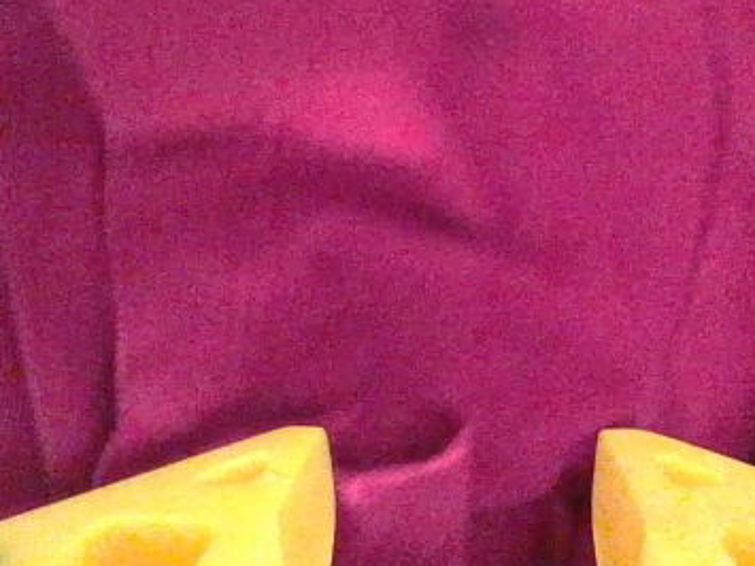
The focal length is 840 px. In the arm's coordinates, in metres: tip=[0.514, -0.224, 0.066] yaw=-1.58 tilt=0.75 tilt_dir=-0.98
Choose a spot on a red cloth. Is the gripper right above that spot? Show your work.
Red cloth: pixel (409, 79)
Spot straight below the gripper: (302, 379)
Offset right in the image: about 0.019 m
Offset up in the image: about 0.046 m
Image right, in the arm's axes = (cos(yaw), sin(yaw)) = (cos(-1.58), sin(-1.58)) = (-0.009, -1.000)
Image up, in the arm's axes = (-sin(yaw), cos(yaw)) = (1.000, -0.009)
Move = offset right * image right + offset up * image up = 0.019 * (-0.009, -1.000) + 0.046 * (1.000, -0.009) = (0.046, -0.019) m
Goal = tip + move = (0.514, -0.224) + (0.046, -0.019) = (0.560, -0.243) m
Length of the move = sqrt(0.046^2 + (-0.019)^2) = 0.050 m
Lined up (within 0.02 m)? 0.050 >= 0.02, so no
